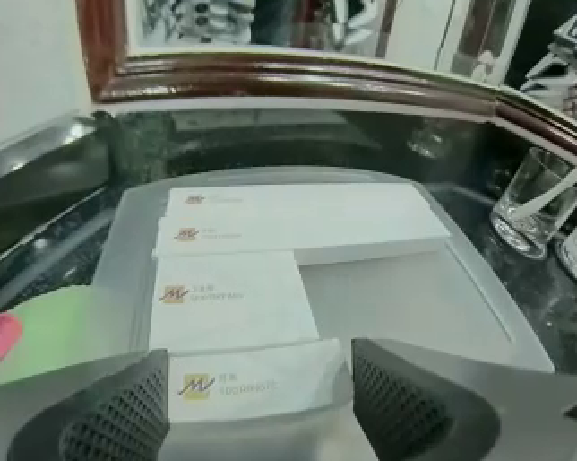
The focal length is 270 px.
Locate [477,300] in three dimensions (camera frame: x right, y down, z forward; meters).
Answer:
(0.129, 0.048, 0.165)

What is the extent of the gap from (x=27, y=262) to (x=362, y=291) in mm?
240

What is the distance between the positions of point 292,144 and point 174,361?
192 mm

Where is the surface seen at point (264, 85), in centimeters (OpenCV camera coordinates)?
(-1.6, -10.6, 18.1)

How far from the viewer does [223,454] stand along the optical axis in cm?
8.3

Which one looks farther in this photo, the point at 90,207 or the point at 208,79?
the point at 90,207

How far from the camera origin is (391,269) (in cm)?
17.3

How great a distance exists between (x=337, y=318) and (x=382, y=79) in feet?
0.629

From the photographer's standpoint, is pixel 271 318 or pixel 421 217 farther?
pixel 421 217

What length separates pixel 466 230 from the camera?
0.900 feet

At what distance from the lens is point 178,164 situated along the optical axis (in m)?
0.210

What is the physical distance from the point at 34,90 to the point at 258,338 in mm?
194

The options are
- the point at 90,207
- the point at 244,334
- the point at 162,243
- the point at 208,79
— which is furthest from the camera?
the point at 90,207

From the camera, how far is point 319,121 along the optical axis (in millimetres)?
220

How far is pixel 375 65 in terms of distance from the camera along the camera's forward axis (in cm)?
19.7

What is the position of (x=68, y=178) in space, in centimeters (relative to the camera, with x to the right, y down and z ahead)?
(-16.1, -3.7, 15.9)

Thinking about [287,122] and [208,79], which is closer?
[208,79]

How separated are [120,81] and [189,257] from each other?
13.2 centimetres

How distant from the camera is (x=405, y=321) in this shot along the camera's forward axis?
148 millimetres

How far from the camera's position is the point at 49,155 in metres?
0.133

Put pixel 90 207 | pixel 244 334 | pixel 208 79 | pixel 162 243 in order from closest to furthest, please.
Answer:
pixel 244 334 < pixel 162 243 < pixel 208 79 < pixel 90 207

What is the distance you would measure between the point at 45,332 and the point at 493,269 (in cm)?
37.5

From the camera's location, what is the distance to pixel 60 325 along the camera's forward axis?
0.136 metres
